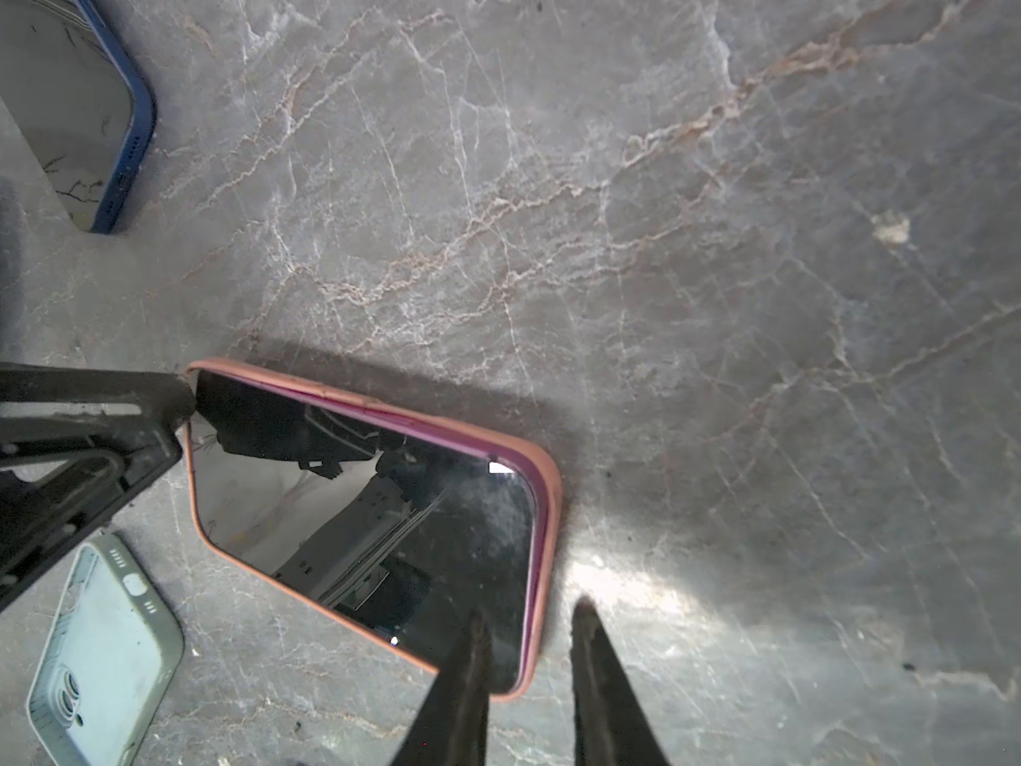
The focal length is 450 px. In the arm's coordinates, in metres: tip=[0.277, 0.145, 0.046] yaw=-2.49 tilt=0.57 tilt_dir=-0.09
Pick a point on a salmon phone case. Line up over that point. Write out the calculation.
Salmon phone case: at (452, 434)
Going straight down, the gripper lands at: (578, 558)
Gap right in the image ≈ -0.034 m
Gap up in the image ≈ 0.033 m
Image right, in the arm's axes = (cos(yaw), sin(yaw)) = (cos(-2.49), sin(-2.49)) = (-0.795, -0.606)
Image up, in the arm's axes = (-sin(yaw), cos(yaw)) = (0.606, -0.795)
Move = gap right * image right + gap up * image up = -0.034 * (-0.795, -0.606) + 0.033 * (0.606, -0.795) = (0.047, -0.006) m
Target = tip + move = (0.277, 0.145) + (0.047, -0.006) = (0.324, 0.139) m
Distance to move = sqrt(0.047^2 + (-0.006)^2) = 0.047 m
Already lined up (within 0.02 m)? 0.047 >= 0.02, so no
